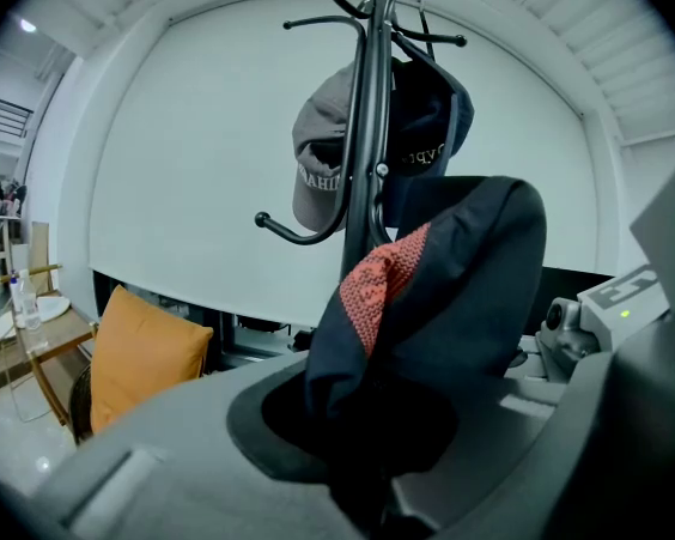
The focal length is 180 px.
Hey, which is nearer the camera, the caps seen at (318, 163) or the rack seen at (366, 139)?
the rack
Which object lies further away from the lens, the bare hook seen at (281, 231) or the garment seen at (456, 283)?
the bare hook
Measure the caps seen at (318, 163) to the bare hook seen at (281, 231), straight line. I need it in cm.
about 9.4 centimetres
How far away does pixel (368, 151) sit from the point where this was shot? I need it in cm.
about 14.9 centimetres
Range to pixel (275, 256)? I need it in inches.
about 21.4 inches
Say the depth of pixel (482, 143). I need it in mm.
about 520 millimetres
